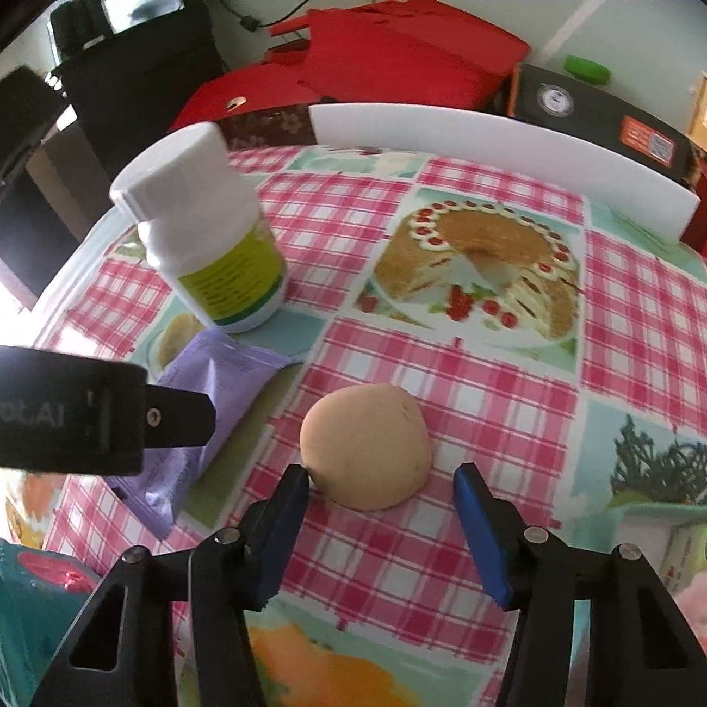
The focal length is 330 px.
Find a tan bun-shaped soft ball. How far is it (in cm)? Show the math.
Pixel: (364, 440)
Opposite edges: (304, 465), (426, 430)
Span in pixels = sqrt((426 - 304)^2 + (465 - 430)^2) = 127 px
Physical span: about 4.7 cm
Depth = focal length * physical span / span in pixels = 330 * 4.7 / 127 = 12.2 cm
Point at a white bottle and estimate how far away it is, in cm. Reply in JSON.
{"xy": [207, 239], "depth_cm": 11.2}
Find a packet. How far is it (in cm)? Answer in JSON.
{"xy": [225, 369], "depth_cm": 14.1}
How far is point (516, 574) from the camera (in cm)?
6.2
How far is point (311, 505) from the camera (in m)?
0.124
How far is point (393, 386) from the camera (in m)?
0.131
